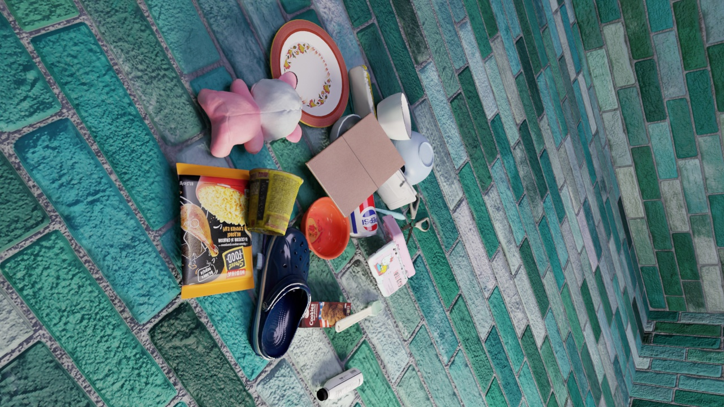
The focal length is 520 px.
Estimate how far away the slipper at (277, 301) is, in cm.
97.7
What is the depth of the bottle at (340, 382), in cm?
109.2
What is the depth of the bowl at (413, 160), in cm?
134.2
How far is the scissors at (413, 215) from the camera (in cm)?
136.3
